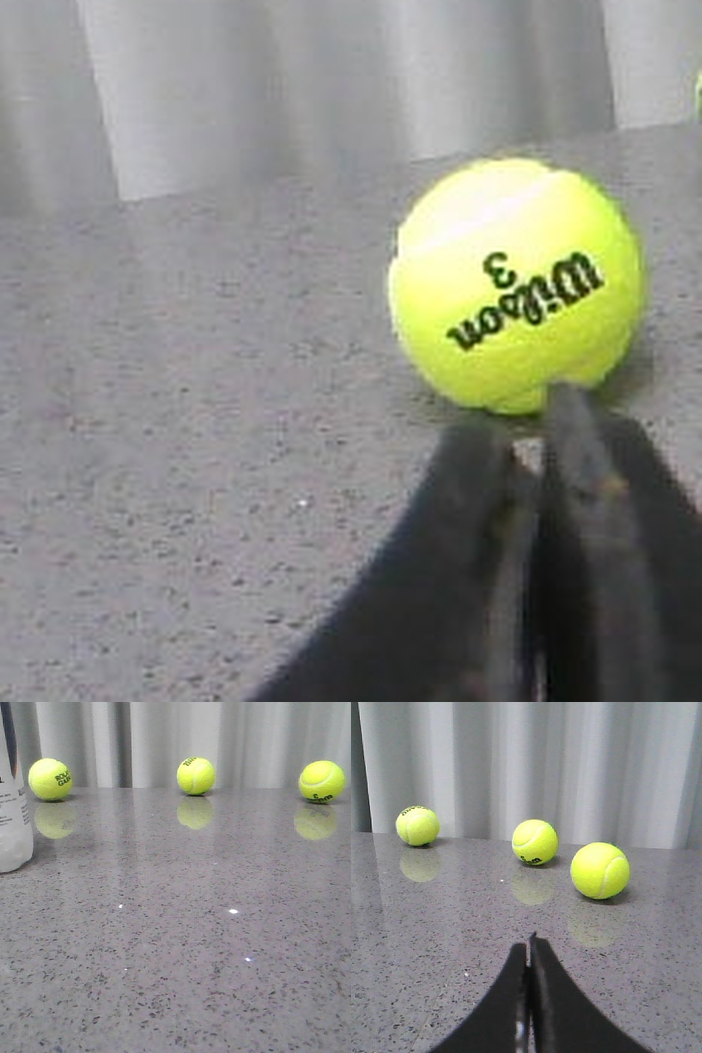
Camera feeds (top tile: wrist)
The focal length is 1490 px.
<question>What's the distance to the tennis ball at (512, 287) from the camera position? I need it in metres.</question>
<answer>Somewhere near 0.369 metres.</answer>
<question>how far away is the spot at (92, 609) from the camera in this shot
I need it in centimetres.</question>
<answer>Maybe 35.8 centimetres.</answer>
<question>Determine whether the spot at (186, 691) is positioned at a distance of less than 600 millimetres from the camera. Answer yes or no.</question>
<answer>Yes.</answer>
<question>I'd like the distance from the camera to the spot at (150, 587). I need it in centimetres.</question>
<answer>It's 36.1 centimetres away.</answer>
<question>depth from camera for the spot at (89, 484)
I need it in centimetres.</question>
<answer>Approximately 42.0 centimetres.</answer>
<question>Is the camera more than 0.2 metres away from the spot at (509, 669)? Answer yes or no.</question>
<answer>No.</answer>
